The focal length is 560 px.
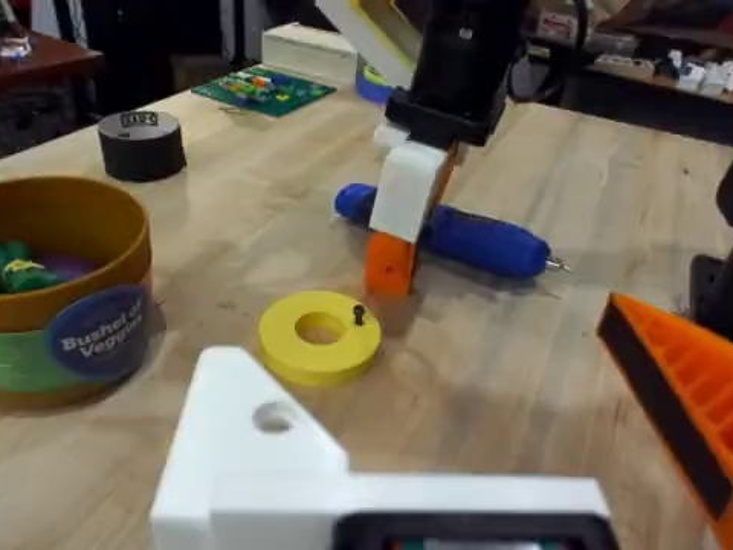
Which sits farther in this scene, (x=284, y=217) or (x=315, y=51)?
(x=315, y=51)

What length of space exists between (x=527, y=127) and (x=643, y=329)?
70.1cm

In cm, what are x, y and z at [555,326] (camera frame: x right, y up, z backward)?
(15.3, -4.2, -45.7)

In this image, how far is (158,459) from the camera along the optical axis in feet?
1.041

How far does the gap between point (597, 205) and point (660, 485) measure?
373 mm

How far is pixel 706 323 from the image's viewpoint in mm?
458

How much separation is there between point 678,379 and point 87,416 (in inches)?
12.50

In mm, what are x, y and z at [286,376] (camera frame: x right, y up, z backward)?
(-54, -69, -374)

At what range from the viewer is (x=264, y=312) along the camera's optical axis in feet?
1.428

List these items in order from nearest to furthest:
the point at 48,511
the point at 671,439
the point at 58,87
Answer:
1. the point at 671,439
2. the point at 48,511
3. the point at 58,87

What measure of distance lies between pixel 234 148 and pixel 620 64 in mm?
1607

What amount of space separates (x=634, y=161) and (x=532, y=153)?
0.138 m

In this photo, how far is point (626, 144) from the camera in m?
0.813

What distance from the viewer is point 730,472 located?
0.140m

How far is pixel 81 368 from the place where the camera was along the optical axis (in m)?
0.323

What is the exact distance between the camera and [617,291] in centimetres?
50.6

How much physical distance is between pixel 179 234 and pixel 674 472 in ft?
1.408

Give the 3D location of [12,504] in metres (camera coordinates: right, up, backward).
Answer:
(-0.187, -0.121, -0.285)

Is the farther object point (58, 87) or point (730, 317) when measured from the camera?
point (58, 87)

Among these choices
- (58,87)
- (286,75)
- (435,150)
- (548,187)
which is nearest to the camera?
(435,150)

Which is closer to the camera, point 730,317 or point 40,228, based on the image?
point 40,228

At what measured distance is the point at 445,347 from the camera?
422 millimetres

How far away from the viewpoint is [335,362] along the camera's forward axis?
0.375 metres
